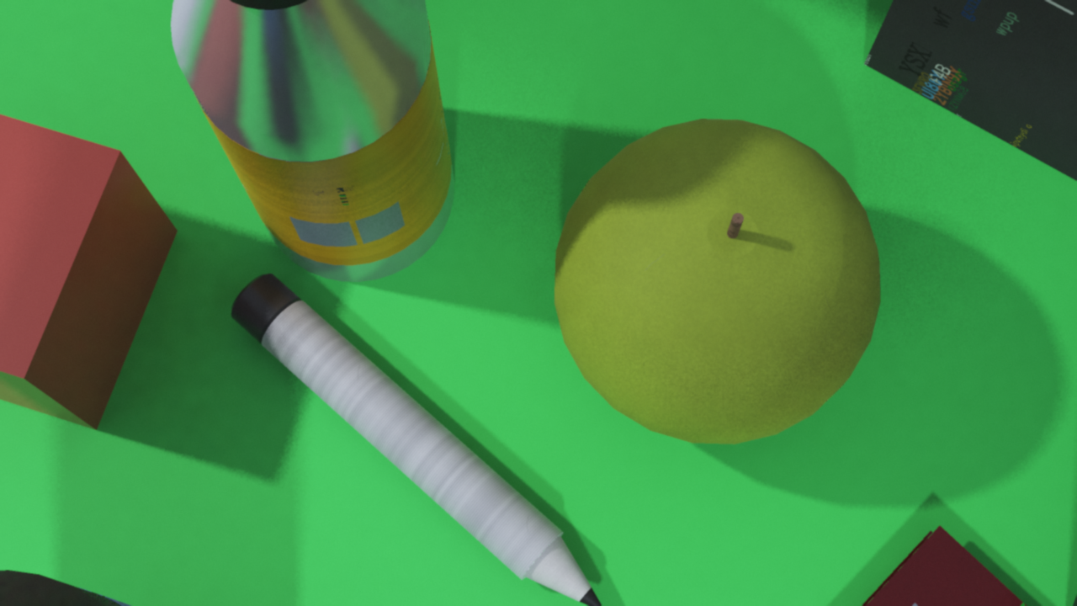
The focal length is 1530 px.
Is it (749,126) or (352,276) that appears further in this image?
(352,276)

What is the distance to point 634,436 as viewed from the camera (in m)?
0.40

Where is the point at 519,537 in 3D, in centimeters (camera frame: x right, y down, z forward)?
(-0.5, 5.8, 38.1)

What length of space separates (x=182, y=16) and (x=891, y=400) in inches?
8.21

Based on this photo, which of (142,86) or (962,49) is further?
(142,86)

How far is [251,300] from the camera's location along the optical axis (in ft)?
1.31

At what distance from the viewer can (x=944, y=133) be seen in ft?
1.40

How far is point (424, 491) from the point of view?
39.1 centimetres

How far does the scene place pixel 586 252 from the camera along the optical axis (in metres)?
0.35

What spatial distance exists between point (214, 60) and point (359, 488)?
13.5cm

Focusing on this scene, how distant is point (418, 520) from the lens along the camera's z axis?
1.305 feet

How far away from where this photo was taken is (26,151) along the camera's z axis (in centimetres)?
36.4

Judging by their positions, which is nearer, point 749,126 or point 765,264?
point 765,264

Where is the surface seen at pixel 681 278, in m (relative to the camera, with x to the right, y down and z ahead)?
(0.032, -0.006, 0.341)

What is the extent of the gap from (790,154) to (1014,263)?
96 millimetres

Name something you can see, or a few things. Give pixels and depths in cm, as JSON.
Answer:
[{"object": "marker", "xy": [410, 437], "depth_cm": 38.8}]

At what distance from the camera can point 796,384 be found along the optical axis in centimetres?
35.0

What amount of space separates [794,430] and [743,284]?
0.255 feet
